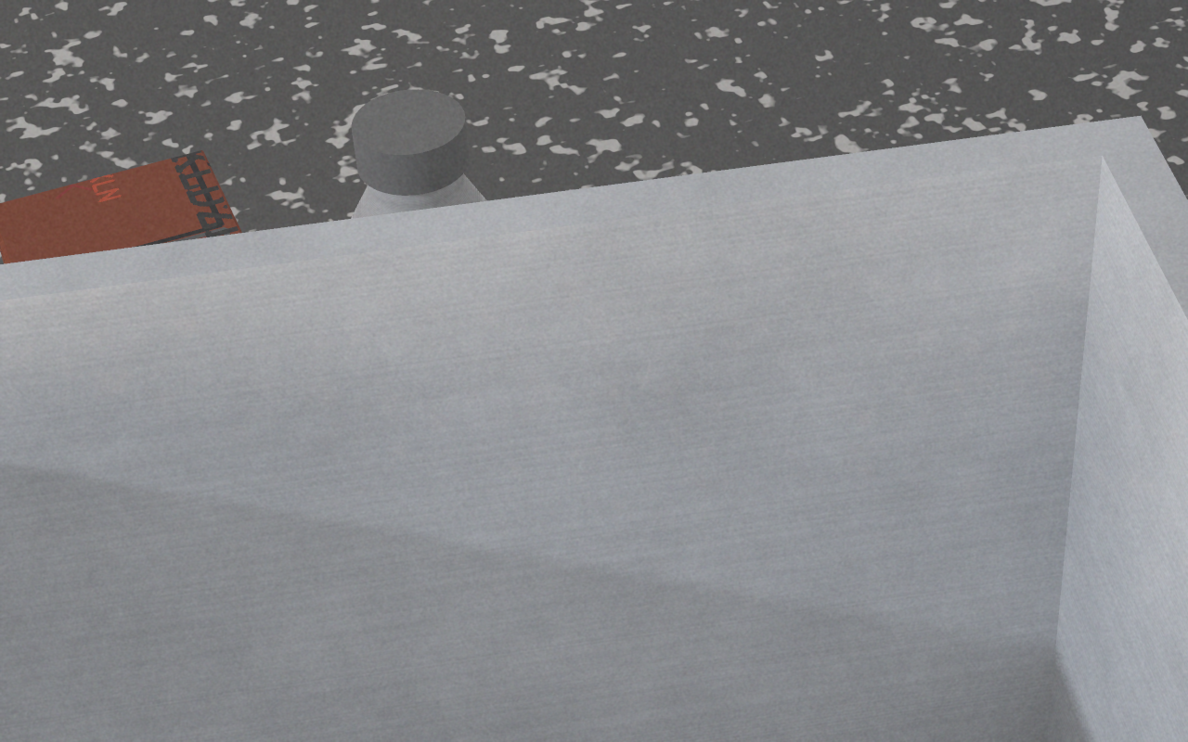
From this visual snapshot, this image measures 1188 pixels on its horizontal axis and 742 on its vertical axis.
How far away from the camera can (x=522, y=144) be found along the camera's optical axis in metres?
0.976

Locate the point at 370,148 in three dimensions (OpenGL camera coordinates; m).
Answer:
(-0.058, 0.058, -0.640)

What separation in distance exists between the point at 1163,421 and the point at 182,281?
0.738 feet

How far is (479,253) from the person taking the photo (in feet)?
1.875

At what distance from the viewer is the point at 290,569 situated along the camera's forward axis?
62.7 cm

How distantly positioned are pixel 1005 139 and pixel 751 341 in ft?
0.254

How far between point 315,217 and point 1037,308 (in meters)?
0.405

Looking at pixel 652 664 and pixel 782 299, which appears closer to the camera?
pixel 782 299

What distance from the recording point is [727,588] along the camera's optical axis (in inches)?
25.77

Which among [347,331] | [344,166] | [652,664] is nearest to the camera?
[347,331]

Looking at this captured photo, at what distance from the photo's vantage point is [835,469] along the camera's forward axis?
632 millimetres

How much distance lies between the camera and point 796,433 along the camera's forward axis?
24.50 inches

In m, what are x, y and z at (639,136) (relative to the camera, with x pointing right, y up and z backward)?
(0.018, 0.092, -0.976)

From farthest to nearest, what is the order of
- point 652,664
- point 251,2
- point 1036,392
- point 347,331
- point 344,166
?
point 251,2 > point 344,166 > point 652,664 > point 1036,392 > point 347,331

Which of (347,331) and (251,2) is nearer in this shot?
(347,331)

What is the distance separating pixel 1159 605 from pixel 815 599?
0.357 ft

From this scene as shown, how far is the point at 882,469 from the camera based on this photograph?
0.635m

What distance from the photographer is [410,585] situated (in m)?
0.637

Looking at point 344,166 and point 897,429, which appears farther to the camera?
point 344,166

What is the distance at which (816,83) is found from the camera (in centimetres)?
99.7

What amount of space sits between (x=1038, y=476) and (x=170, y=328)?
228 mm

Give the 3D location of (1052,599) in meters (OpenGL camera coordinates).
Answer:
(0.125, -0.062, -0.675)

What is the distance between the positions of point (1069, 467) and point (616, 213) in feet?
0.497
